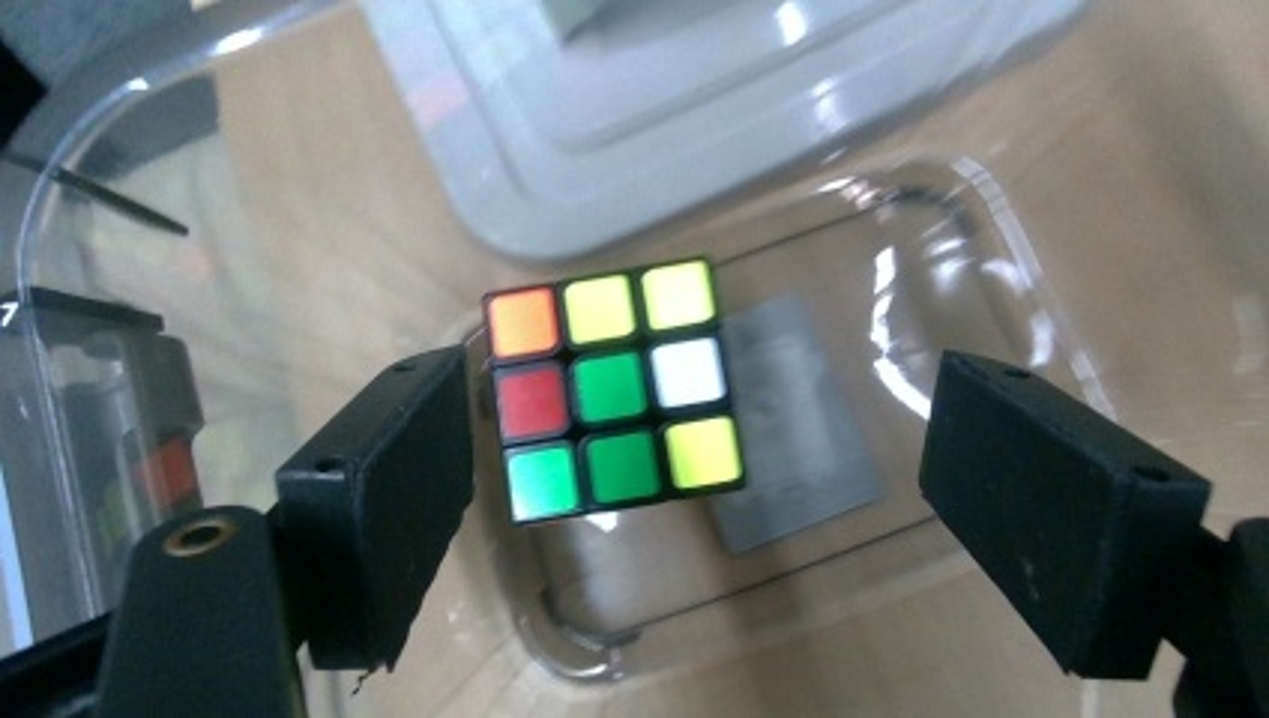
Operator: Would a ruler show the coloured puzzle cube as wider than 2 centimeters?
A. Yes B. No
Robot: A
